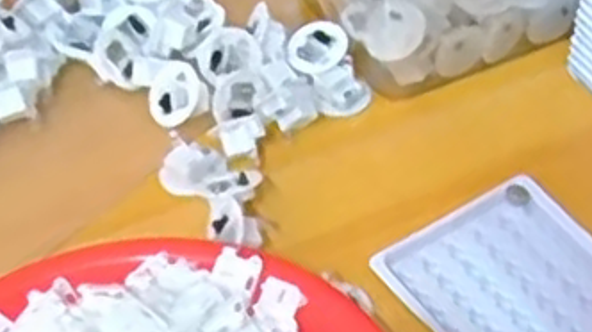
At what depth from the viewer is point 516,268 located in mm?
474

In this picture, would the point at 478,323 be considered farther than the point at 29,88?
No

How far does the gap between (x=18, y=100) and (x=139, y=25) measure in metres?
0.074

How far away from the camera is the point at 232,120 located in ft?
1.716

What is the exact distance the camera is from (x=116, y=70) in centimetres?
55.4

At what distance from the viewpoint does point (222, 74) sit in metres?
0.549

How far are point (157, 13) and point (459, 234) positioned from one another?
0.653 ft

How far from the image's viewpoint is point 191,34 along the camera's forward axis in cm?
55.3

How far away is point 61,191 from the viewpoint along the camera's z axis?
52.9 centimetres

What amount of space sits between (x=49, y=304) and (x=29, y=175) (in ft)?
0.320

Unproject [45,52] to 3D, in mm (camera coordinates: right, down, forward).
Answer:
(-127, -57, 558)

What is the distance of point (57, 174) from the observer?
1.757 feet

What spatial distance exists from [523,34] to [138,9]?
0.672 feet

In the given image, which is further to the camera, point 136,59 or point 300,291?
point 136,59

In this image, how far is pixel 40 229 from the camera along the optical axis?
51.7cm

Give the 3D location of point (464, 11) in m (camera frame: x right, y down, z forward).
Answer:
(0.089, -0.081, 0.545)

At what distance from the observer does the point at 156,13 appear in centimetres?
56.2

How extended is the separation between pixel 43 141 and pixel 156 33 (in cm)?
8.0

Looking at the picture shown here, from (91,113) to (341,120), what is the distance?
0.418 feet

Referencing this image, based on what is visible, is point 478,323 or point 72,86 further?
point 72,86

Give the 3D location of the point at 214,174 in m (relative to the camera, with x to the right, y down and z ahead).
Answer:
(-0.039, 0.004, 0.522)
